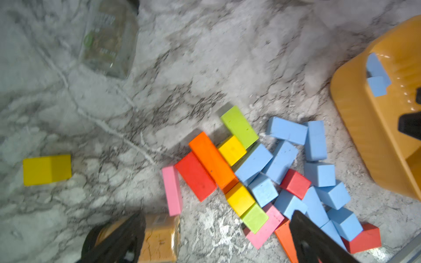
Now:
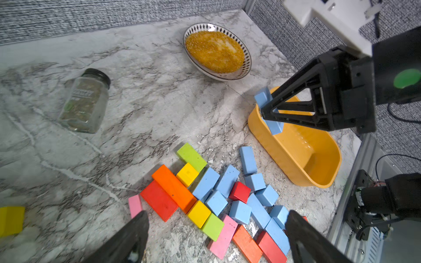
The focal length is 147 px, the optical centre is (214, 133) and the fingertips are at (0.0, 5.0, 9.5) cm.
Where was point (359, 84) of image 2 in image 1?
out of view
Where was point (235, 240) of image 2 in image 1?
[276, 233]
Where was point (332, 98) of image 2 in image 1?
out of view
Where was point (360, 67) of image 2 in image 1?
out of view
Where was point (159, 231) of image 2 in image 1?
[194, 203]
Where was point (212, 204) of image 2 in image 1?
[258, 194]
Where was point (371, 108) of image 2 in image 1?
out of view
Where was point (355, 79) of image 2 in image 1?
out of view
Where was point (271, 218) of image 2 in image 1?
[329, 220]
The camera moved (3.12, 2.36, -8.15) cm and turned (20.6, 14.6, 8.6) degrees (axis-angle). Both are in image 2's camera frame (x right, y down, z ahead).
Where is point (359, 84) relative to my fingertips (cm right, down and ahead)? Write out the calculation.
Same point in image 1: out of view, so can't triangulate
Depth by eye ≈ 11.4 cm
Right of the camera ≈ 11.2 cm
Down from the camera ≈ -3.6 cm
Offset = (right, down, depth) − fingertips = (11.2, -3.6, 11.4) − (0.0, 5.0, 9.5) = (11.2, -8.6, 1.9) cm
Between the fingers? no
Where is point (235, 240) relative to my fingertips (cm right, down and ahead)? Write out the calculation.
Same point in image 1: (276, 233)
Lens distortion: small
Without the rotation = (276, 233) rotated by (-20.6, -14.6, -8.6) degrees = (272, 309)
Shift in y = 309 − 240 = 69 px
Pixels from centre = 309 − 133 = 176 px
Depth = (focal length × move down − pixels from centre × move ahead) ÷ shift = (147 × 2.36 − 176 × (-8.15)) ÷ 69 = (346.92 − (-1434.4)) ÷ 69 = 1781.32 ÷ 69 = 25.8 cm
Right of the camera ≈ 3.5 cm
Down from the camera ≈ 17.4 cm
Offset = (right, down, depth) − fingertips = (3.5, 17.4, 25.8) − (0.0, 5.0, 9.5) = (3.5, 12.4, 16.3) cm
Between the fingers? no
